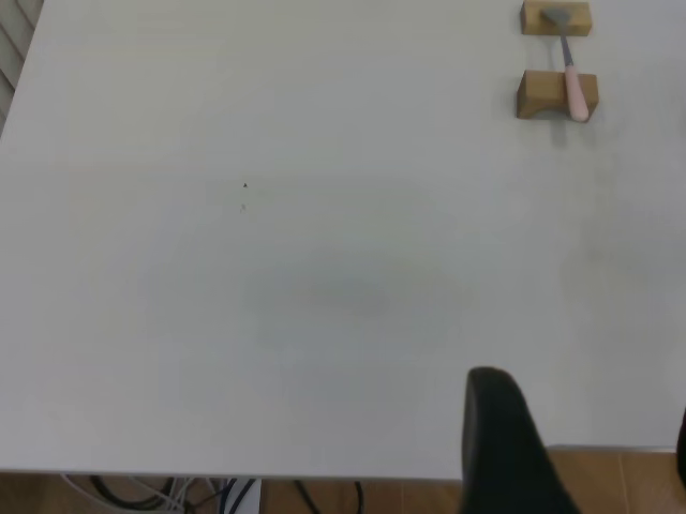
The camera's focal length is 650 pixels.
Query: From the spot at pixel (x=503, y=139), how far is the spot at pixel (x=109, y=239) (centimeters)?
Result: 33.6
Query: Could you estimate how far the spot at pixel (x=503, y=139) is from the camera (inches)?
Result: 22.2
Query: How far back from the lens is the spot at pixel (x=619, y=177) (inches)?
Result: 21.5
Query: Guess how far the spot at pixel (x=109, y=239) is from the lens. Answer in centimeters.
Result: 52.5
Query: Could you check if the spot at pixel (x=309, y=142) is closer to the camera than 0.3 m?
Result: no
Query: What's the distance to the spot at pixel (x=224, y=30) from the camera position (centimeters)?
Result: 62.2
